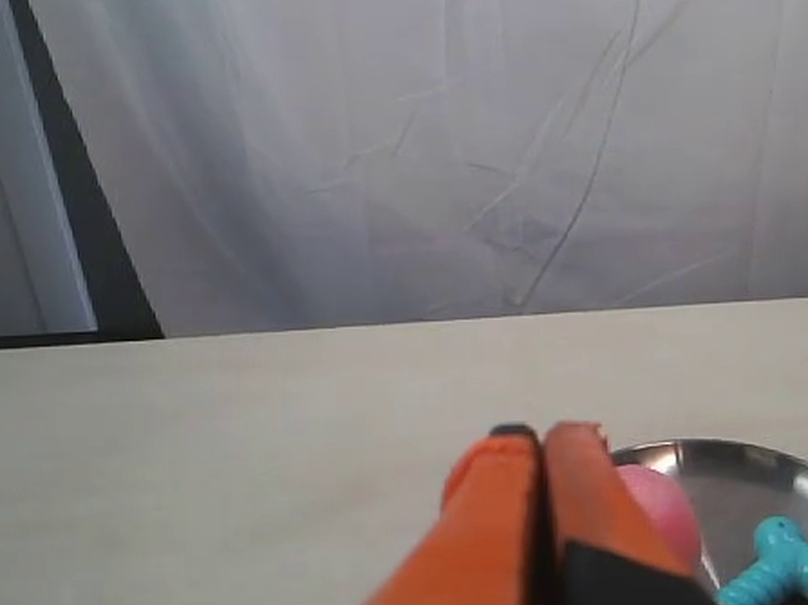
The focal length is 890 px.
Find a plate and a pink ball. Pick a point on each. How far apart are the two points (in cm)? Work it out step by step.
Plate: at (742, 484), depth ≈ 60.1 cm
Pink ball: at (660, 497), depth ≈ 50.6 cm
Gap in the image plane ≈ 7.0 cm
Depth gap = 60.1 - 50.6 = 9.5 cm
Distance = √(gap in the image plane² + depth gap²) = √(7.0² + 9.5²) = 11.8 cm
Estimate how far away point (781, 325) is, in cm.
78.9
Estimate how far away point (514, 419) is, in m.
0.674
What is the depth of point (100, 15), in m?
0.784
